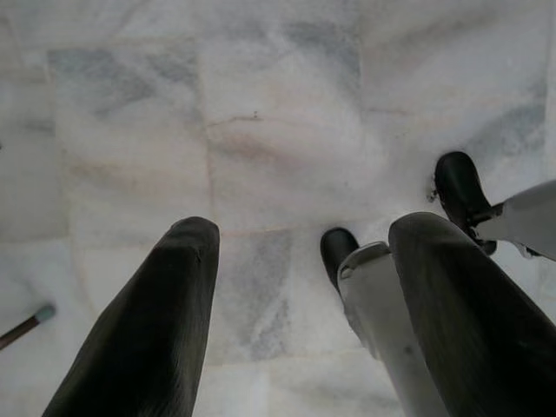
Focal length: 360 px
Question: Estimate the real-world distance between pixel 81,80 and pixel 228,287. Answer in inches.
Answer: 17.6 inches.

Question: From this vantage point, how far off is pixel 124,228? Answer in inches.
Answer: 25.2 inches.

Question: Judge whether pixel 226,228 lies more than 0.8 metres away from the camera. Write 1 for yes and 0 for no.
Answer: 0

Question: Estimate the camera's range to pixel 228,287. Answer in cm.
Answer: 65.0 centimetres.

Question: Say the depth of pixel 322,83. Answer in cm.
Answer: 61.1 centimetres.

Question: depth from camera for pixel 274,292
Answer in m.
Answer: 0.651 metres.

